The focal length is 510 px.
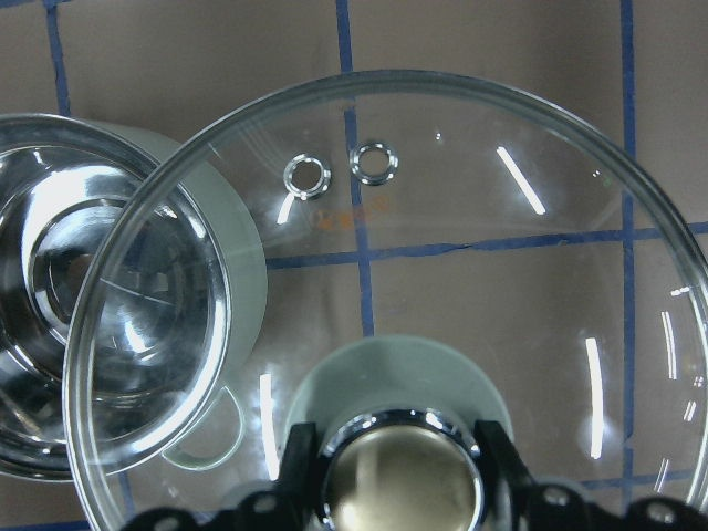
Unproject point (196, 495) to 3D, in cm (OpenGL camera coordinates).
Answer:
(-13.2, -18.7, -41.0)

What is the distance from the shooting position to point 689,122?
1.432 feet

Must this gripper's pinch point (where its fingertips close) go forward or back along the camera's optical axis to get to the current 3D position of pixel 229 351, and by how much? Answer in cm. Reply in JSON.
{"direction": "forward", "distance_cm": 18.3}

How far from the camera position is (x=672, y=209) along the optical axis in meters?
0.21

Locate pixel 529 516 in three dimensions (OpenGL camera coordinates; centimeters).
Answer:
(3.5, -5.2, -10.5)

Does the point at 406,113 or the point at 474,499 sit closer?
the point at 474,499

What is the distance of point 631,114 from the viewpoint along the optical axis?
435 millimetres

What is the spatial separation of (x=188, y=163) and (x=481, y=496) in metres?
0.18

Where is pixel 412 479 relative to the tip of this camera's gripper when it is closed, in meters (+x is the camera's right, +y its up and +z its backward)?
(0.003, 0.003, 0.025)

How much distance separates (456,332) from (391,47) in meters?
0.25

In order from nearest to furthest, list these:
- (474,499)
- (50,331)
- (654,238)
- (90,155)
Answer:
(474,499) → (90,155) → (50,331) → (654,238)

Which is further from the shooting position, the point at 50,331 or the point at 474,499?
the point at 50,331

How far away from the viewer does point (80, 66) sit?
0.43m

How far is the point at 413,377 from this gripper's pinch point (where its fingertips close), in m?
0.03

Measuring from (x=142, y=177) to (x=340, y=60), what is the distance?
198 mm

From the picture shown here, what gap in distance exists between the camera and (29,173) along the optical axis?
0.37 meters

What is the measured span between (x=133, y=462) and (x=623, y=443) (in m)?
0.42

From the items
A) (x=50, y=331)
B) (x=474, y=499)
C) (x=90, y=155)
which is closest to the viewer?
(x=474, y=499)

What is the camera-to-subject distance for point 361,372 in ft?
0.56

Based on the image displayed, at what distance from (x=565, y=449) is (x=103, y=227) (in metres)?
0.45

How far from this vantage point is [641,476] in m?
0.48

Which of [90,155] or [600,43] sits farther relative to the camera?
[600,43]

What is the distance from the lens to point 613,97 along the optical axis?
17.07 inches

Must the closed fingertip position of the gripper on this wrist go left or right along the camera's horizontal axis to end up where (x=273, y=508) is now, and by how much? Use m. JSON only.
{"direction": "left", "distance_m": 0.029}

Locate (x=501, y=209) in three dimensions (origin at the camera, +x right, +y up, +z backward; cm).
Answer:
(12.2, 4.6, -44.3)

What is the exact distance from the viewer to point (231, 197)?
384 mm

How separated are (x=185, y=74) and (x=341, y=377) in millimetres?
355
